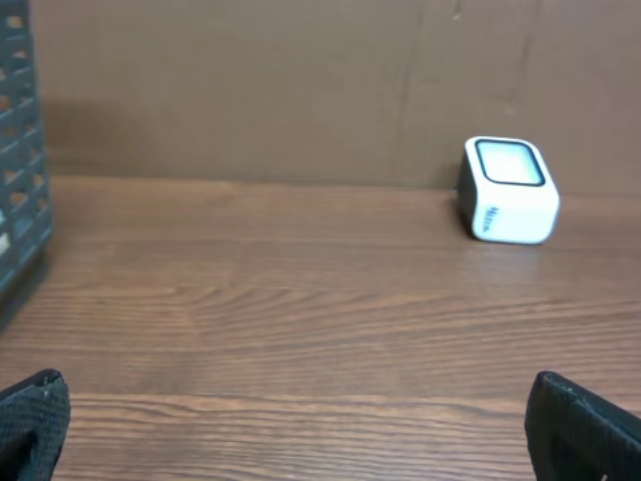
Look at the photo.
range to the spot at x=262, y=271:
16.9 in
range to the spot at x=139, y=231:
18.8 in
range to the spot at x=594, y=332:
15.5 in
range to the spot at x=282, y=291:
15.9 in
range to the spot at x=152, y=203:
21.2 in
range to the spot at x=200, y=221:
20.1 in
